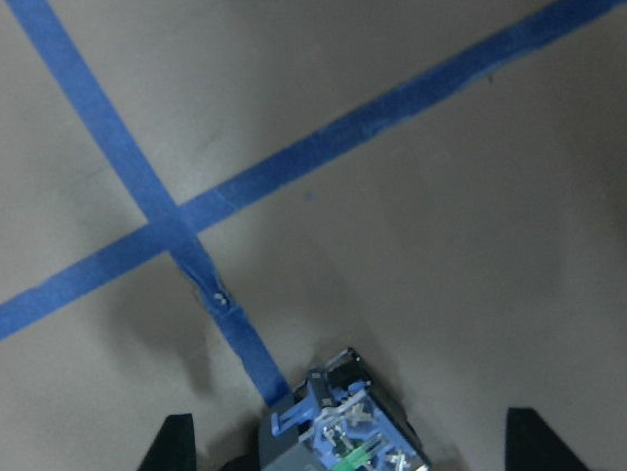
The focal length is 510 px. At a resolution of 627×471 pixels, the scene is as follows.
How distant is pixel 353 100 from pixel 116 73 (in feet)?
0.23

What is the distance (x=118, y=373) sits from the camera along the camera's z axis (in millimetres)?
170

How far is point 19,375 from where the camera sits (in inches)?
6.61

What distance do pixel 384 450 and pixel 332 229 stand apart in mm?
71

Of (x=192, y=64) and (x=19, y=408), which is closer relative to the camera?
(x=192, y=64)

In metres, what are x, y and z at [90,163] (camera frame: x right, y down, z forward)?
(-0.068, -0.022, 0.154)

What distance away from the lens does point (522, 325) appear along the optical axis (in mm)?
176

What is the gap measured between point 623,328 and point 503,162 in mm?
75

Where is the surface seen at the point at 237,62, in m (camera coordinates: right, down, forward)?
(-0.022, -0.051, 0.151)

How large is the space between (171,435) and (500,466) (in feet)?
0.41

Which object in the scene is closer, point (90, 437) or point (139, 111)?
point (139, 111)

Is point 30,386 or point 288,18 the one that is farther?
point 30,386

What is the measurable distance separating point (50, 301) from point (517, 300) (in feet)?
0.51

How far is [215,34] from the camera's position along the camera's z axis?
148 millimetres

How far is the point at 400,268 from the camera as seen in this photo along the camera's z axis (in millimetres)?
168

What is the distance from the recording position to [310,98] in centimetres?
15.4

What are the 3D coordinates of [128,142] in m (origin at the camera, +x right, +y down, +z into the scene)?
(-0.056, -0.028, 0.154)

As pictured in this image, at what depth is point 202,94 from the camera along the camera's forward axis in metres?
0.15

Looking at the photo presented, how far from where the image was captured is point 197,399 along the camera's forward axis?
0.17 meters

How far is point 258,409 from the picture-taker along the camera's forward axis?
0.580 ft
